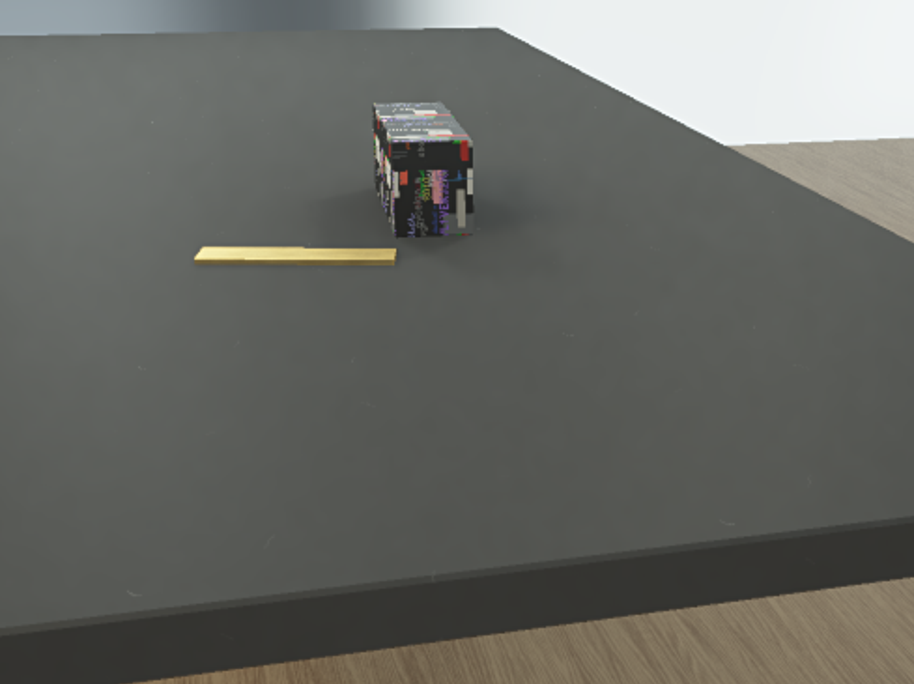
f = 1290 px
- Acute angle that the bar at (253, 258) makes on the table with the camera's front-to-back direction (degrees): 88°
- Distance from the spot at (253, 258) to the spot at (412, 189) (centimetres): 12.6 cm
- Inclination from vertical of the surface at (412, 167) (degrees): 0°
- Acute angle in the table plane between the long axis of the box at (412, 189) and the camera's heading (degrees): 8°
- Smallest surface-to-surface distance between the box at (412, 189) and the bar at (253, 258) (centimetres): 3.9 cm
